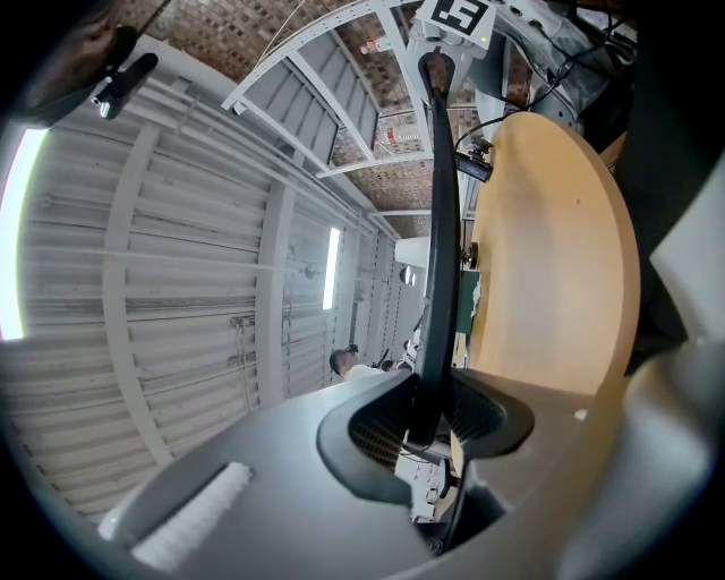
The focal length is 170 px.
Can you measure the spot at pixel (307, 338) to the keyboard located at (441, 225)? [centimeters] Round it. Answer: about 326 cm
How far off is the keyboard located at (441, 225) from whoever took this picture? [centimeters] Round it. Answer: about 10 cm
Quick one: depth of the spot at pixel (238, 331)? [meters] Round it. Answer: about 1.85 m
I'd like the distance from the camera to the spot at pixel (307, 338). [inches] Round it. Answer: about 118 in
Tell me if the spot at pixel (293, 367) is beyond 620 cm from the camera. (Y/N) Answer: N
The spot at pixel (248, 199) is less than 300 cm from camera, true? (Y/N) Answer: Y
